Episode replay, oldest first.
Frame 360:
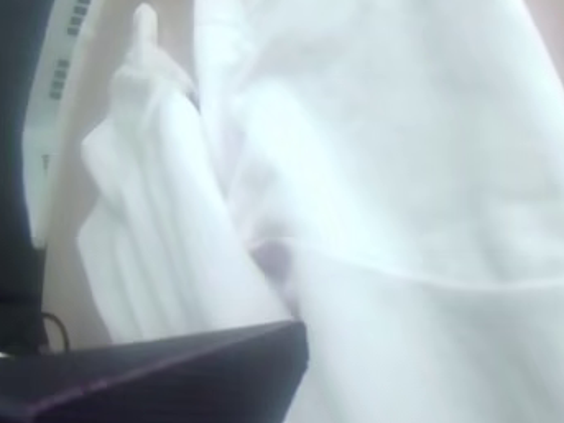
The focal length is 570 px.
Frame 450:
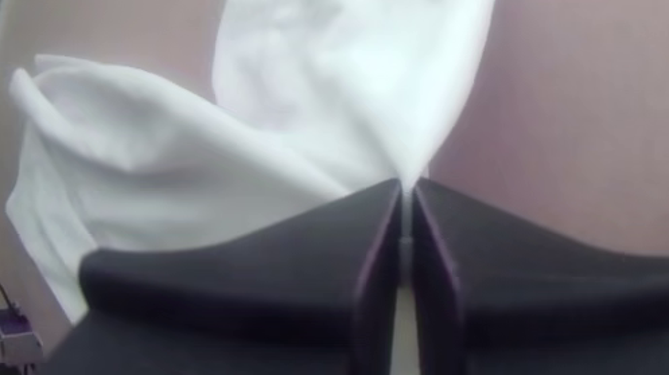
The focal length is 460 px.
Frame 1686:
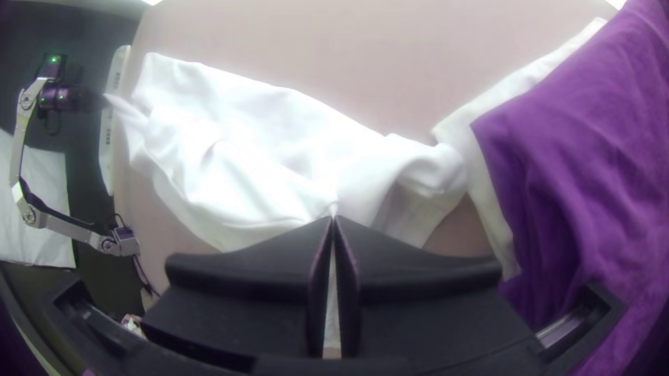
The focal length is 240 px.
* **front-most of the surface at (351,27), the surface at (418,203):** surface at (418,203)
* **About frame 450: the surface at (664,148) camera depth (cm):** 16.8
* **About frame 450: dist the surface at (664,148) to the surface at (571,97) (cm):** 5.1
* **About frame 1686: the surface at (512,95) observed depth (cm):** 12.0
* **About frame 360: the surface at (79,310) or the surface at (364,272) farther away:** surface at (79,310)
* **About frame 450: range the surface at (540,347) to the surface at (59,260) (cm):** 53.4
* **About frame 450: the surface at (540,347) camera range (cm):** 4.3
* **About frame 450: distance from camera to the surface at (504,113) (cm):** 20.7
